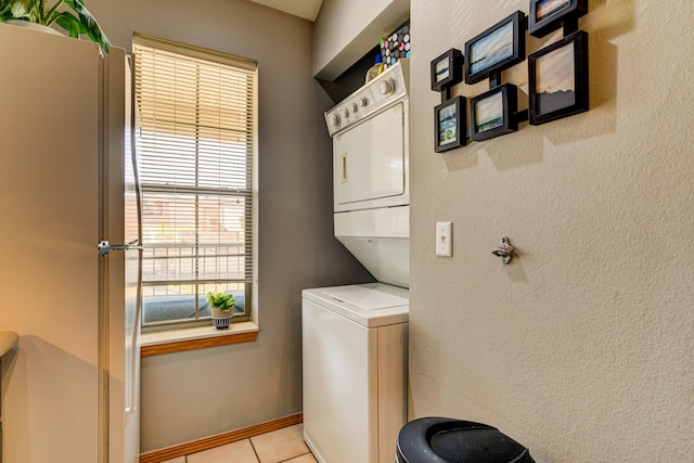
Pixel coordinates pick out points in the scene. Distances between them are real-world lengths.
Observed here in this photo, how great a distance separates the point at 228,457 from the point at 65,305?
4.62ft

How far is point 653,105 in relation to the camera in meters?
0.73

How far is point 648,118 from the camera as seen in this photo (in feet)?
2.43

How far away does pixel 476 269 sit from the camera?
1.14 m

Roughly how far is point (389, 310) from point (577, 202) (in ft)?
2.84

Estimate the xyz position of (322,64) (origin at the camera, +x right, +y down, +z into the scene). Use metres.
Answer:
(-0.16, -1.07, 2.25)

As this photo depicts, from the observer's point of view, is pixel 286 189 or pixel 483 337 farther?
pixel 286 189

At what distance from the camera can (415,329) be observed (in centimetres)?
140

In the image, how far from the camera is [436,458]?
2.76ft

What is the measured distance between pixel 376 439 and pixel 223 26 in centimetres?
233

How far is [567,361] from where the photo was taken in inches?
34.9

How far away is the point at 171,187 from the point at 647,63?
6.92ft

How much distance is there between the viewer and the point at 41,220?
0.98 metres

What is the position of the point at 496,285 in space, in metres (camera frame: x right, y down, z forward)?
(0.46, 0.17, 1.08)

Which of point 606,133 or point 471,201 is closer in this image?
point 606,133

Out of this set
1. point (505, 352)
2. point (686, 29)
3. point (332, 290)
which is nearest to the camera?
point (686, 29)

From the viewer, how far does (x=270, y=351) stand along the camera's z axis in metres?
2.22

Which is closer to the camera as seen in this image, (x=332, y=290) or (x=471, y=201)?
(x=471, y=201)

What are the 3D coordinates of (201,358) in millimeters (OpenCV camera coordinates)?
(-843, 734, 2029)

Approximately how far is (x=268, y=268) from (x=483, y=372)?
1449mm

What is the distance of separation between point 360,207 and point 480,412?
1.12m

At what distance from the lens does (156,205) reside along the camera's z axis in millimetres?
2016

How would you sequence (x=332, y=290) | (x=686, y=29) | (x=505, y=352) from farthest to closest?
(x=332, y=290) > (x=505, y=352) > (x=686, y=29)
